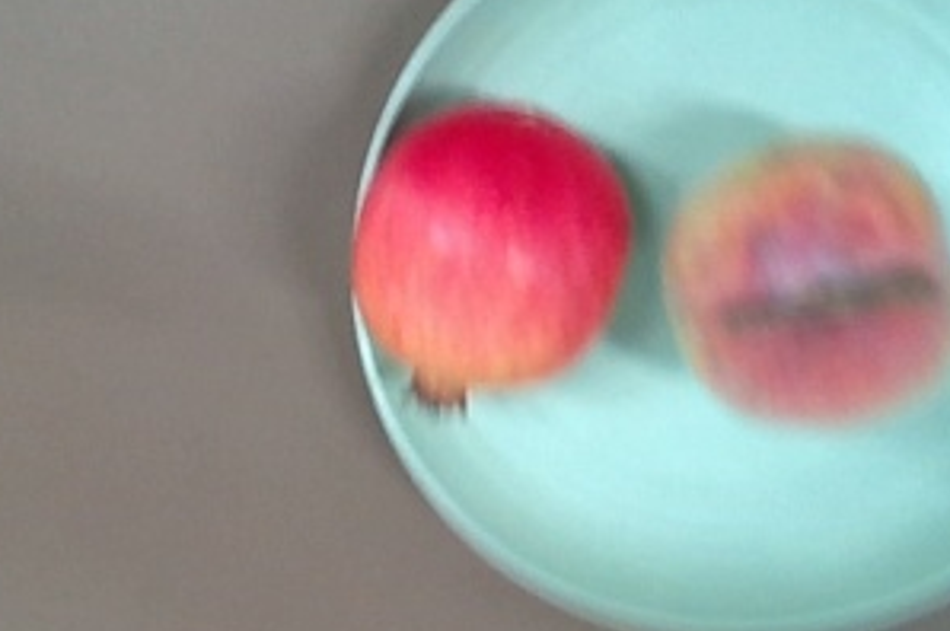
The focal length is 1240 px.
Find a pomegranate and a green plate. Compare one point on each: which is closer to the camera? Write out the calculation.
Pomegranate: at (489, 240), depth ≈ 31.8 cm
Green plate: at (715, 7), depth ≈ 35.2 cm
Comparison: 31.8 < 35.2
Closer to the camera: pomegranate
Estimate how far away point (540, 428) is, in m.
0.39
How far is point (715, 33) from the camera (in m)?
0.35
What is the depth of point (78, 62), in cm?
39.4
